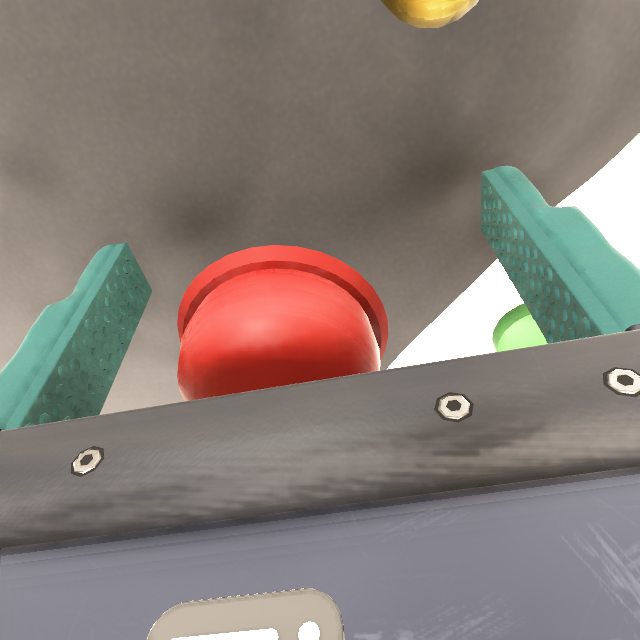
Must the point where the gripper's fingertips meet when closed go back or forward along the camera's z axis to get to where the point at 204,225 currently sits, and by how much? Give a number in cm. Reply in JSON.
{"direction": "forward", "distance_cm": 2.7}

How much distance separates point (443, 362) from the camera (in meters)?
0.066

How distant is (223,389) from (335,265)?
0.035 m

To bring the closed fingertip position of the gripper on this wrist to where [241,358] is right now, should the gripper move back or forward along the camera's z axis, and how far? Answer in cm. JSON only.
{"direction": "back", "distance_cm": 5.9}

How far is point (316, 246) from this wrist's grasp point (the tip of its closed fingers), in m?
0.033

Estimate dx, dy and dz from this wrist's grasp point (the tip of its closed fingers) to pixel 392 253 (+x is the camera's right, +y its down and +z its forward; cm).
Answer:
(3.4, 0.1, 3.4)

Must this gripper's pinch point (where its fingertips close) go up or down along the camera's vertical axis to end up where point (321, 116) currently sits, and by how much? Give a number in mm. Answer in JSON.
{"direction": "up", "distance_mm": 39}

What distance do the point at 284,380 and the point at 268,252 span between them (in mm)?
28

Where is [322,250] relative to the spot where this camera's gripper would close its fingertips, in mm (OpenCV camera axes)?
(6, 0, 34)

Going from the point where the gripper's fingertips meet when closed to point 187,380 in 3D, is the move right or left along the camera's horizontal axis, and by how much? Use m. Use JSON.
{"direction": "left", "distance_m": 0.023}

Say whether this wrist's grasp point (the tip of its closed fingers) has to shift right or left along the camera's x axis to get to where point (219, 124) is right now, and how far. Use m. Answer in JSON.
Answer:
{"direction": "left", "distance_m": 0.028}

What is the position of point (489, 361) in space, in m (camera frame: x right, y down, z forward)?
(0.023, 0.006, 0.064)

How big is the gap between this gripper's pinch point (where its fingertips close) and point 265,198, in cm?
3.0

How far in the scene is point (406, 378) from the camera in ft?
0.214

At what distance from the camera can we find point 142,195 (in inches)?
6.69

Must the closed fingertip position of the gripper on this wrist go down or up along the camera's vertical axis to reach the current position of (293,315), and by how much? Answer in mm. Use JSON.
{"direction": "down", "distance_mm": 26}

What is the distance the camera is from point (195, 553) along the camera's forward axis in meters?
0.051

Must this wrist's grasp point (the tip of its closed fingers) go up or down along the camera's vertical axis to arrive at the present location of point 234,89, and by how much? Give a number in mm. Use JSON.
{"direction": "up", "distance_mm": 46}

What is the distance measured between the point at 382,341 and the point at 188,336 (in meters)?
0.046

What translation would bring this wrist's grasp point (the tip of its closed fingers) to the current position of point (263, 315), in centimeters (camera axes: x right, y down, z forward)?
(-0.6, 2.6, -6.0)
